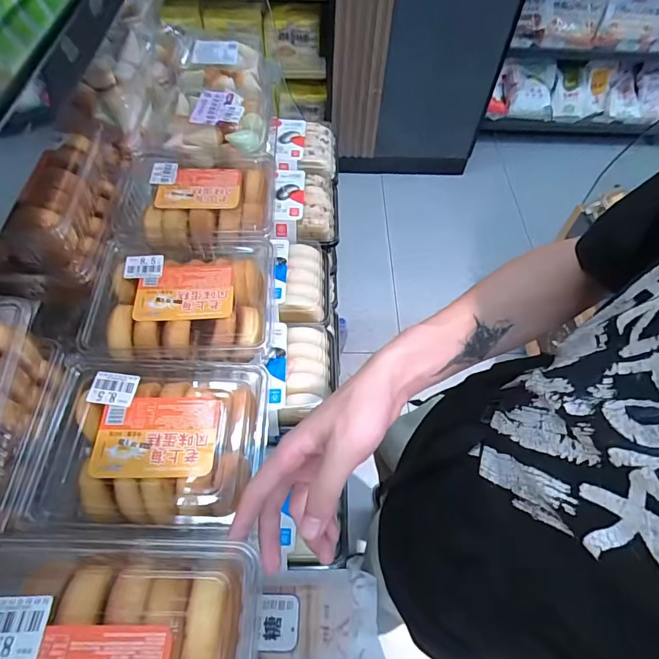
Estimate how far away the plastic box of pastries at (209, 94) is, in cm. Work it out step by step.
Opposite edges: (201, 33), (201, 164)
Actual size: about 19.2 cm
Size in pixels = 164 - 33 = 131 px
Focal length: about 430 px
Depth = focal length * actual size / size in pixels = 430 * 19.2 / 131 = 63.0 cm
